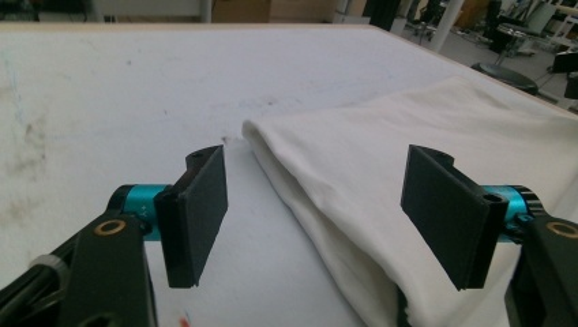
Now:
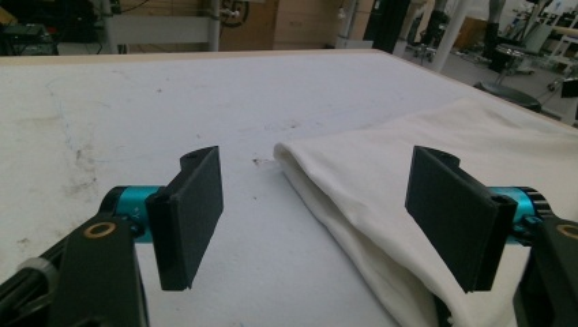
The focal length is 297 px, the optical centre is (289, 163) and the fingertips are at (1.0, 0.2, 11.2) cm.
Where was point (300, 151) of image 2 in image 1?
[268, 129]
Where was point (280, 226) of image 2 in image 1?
[241, 208]
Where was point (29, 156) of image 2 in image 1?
out of view
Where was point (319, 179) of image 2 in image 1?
[286, 159]
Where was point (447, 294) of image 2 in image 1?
[407, 283]
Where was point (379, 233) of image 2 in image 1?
[345, 218]
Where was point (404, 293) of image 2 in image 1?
[365, 281]
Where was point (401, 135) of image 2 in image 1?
[383, 114]
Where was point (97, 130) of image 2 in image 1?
[53, 103]
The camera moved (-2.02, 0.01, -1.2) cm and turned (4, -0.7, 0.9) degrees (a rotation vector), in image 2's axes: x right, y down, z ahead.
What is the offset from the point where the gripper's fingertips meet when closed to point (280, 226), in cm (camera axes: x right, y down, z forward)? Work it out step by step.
Match in image 1: (241, 208)
Lens distortion: small
With the camera's turn undone = (241, 208) rotated by (-4, 0.7, -0.9) degrees = (245, 230)
Parallax in x = 245 - 280 = -35 px
Pixels from centre = 245 - 289 = -44 px
Depth = (focal length * move right - pixels from centre * move ahead) / parallax = (297 * (-2.02) - (-44) * (-1.2)) / (-35) = (-599.94 - 52.8) / (-35) = -652.74 / (-35) = 18.6 cm
Right of the camera = (x - centre x) * depth / focal length = (280 - 289) * 18.6 / 297 = -0.6 cm
Down from the camera = (y - centre y) * depth / focal length = (226 - 163) * 18.6 / 297 = 3.9 cm
Offset = (right, down, depth) - fingertips = (-0.6, 3.9, 18.6) - (1.0, 0.2, 11.2) = (-1.6, 3.7, 7.4) cm
Between the fingers? no
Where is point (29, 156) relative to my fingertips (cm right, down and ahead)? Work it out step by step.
Match in image 1: out of view, so can't triangulate
Estimated depth ~ 20.1 cm
Right of the camera ~ -17.8 cm
Down from the camera ~ -0.5 cm
Offset = (right, down, depth) - fingertips = (-17.8, -0.5, 20.1) - (1.0, 0.2, 11.2) = (-18.8, -0.7, 8.9) cm
Between the fingers? no
